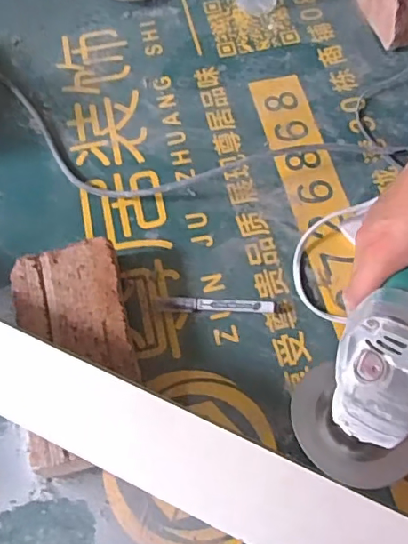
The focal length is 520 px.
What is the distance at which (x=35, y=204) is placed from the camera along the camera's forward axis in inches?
24.65

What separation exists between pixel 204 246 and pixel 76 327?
0.560 ft

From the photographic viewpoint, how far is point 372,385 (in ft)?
1.085

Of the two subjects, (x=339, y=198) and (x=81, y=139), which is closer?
(x=339, y=198)

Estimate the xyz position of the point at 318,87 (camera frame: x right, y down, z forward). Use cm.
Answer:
(15.0, -23.7, 69.1)

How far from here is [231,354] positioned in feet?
1.711

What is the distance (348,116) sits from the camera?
66.6cm

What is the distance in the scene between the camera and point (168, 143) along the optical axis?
2.154 ft

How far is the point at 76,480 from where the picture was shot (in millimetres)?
469

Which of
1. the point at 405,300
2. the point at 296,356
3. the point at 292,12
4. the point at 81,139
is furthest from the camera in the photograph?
the point at 292,12

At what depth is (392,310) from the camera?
1.108 feet

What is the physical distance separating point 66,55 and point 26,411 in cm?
50.7

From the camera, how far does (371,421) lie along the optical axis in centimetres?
32.5

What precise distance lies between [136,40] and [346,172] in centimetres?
35.2

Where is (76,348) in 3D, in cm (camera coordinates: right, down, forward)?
(-11.8, 7.2, 48.2)

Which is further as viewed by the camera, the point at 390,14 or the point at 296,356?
the point at 390,14

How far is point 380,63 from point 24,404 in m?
0.613

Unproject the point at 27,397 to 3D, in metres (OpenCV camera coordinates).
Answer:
(-0.150, 0.108, 0.438)

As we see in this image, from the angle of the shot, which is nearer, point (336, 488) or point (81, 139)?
point (336, 488)

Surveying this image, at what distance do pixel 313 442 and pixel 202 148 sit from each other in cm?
39.7

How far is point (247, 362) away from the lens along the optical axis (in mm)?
515

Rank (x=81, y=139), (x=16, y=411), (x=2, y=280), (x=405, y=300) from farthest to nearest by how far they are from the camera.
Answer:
(x=81, y=139)
(x=2, y=280)
(x=16, y=411)
(x=405, y=300)

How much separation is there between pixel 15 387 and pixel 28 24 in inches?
21.89
